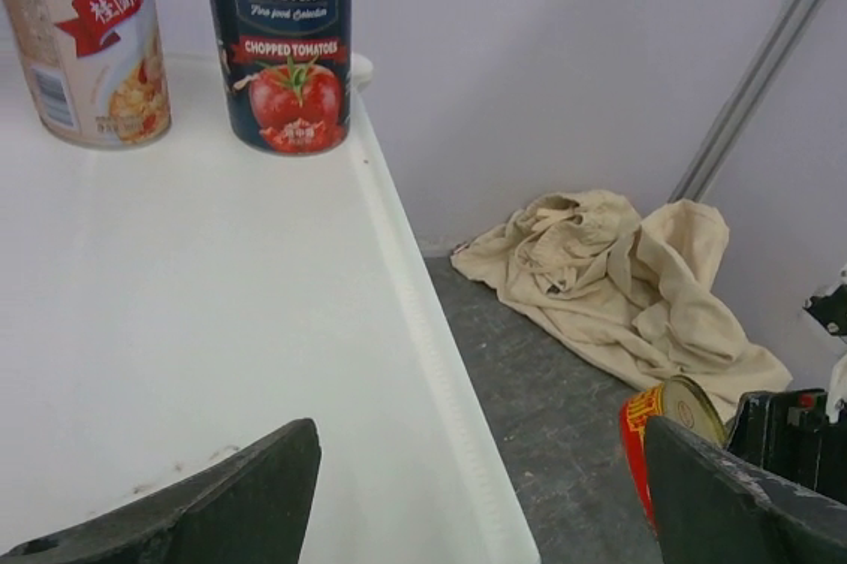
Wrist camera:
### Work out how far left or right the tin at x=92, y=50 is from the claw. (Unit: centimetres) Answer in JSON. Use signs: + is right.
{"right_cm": -18.4}

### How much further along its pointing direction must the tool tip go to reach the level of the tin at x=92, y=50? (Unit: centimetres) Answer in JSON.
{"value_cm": 20.8}

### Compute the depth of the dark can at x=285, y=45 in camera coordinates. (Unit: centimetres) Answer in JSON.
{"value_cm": 29.8}

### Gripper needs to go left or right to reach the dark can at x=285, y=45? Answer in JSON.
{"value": "left"}

